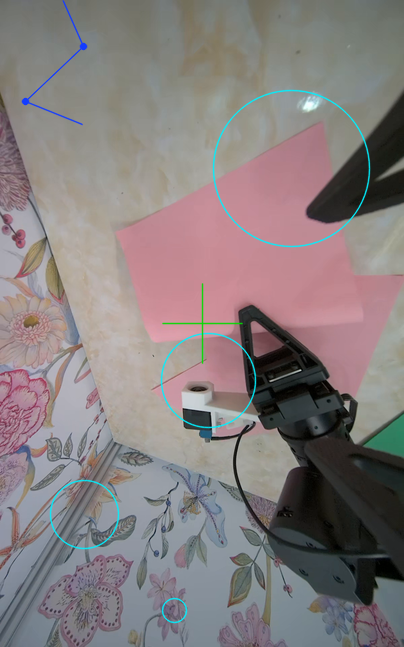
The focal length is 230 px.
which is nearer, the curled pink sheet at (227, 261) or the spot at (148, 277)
the curled pink sheet at (227, 261)
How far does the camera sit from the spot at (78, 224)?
approx. 26.5 cm
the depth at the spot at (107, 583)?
approx. 51.0 cm
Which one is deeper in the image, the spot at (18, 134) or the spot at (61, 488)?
the spot at (61, 488)
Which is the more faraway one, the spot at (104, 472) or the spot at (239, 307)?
the spot at (104, 472)
